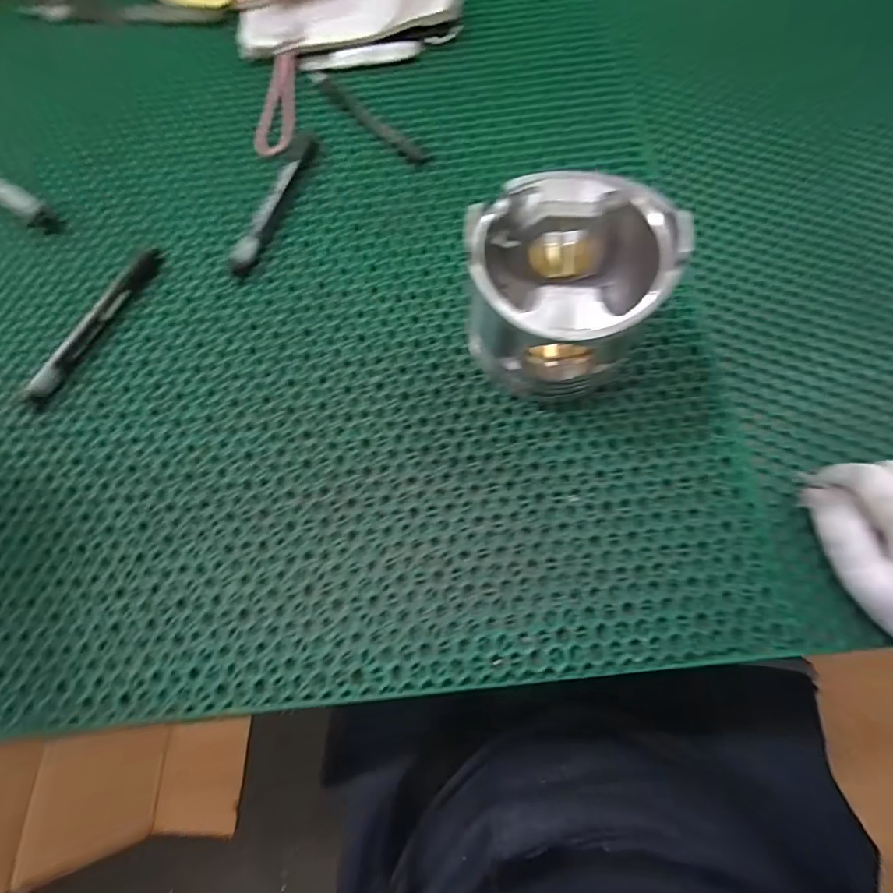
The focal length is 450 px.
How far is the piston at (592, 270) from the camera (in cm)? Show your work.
Opposite edges: (464, 246), (693, 246)
Actual span across the view ≈ 14.5 cm
Span in pixels = 693 − 464 = 229 px
Depth = focal length × actual span / span in pixels = 450 × 14.5 / 229 = 28.5 cm
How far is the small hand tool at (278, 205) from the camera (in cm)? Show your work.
Opposite edges: (314, 135), (233, 275)
Actual span across the view ≈ 13.0 cm
Span in pixels = √((314 − 233)² + (275 − 135)²) = 162 px
Depth = focal length × actual span / span in pixels = 450 × 13.0 / 162 = 36.1 cm
